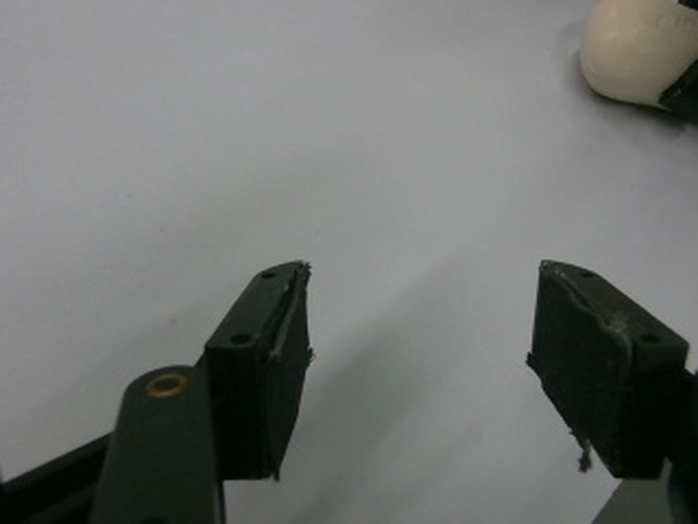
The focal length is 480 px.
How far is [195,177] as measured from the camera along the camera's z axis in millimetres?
158

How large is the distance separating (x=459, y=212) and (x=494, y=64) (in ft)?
0.270

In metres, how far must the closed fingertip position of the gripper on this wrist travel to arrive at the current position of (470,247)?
0.048

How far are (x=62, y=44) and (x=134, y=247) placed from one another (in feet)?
0.308

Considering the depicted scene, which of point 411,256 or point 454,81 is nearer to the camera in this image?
point 411,256

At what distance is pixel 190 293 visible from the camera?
13.9 centimetres

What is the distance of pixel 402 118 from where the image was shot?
17.9 cm

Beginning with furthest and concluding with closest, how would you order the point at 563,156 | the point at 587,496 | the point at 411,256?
the point at 563,156, the point at 411,256, the point at 587,496

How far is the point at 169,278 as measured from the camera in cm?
14.0

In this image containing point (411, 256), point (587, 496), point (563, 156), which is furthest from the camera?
point (563, 156)

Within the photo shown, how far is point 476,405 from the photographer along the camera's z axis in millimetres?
129

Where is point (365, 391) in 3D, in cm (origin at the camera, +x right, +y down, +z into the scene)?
(0.5, 3.5, 12.9)

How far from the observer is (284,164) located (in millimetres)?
163

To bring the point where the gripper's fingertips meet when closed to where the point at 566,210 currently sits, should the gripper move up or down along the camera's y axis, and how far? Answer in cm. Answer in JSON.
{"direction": "up", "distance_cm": 2.6}

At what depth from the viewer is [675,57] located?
17.2 cm

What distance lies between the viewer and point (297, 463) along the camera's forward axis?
11.9 cm

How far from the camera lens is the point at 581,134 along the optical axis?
0.184 m

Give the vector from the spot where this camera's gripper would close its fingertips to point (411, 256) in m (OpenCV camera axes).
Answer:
(0.002, -0.009, 0.038)

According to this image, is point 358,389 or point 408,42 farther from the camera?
point 408,42

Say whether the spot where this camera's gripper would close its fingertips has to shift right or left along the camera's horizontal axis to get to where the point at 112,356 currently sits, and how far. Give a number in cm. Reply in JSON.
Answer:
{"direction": "left", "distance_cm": 8.0}

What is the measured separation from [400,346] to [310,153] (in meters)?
0.074

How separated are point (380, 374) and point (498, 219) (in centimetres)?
6.9

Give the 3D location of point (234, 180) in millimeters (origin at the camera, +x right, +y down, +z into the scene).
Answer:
(-37, -27, 158)

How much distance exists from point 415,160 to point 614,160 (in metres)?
0.081

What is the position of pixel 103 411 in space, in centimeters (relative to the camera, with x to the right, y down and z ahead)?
(-6.1, 3.7, 12.2)

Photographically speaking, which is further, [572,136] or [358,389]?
[572,136]

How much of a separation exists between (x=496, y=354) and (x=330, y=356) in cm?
4.9
